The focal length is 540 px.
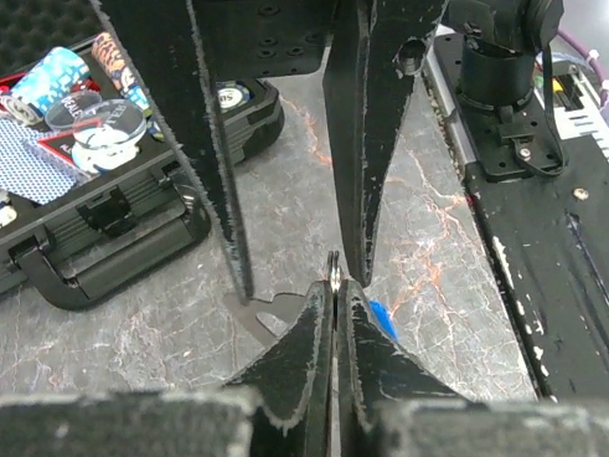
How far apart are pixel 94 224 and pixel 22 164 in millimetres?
83

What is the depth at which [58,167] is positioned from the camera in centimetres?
44.0

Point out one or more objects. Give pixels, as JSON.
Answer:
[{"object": "thin metal keyring", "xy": [335, 265]}]

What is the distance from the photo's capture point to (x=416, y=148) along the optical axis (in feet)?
1.526

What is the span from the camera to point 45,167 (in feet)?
1.451

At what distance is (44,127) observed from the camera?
474 millimetres

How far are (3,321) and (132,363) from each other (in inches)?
4.70

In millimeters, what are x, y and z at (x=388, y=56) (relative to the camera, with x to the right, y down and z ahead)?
(21, -42, 129)

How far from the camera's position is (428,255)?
39.8cm

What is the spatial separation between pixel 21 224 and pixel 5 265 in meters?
0.033

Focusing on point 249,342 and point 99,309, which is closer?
point 249,342

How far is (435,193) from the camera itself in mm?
432

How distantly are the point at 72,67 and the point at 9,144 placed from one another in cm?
9.8

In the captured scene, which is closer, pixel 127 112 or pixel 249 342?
pixel 249 342

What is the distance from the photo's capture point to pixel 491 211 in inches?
16.13

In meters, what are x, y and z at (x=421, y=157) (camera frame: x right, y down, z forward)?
(0.101, -0.062, 0.459)

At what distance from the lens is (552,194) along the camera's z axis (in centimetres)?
40.8

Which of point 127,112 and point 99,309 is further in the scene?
point 127,112
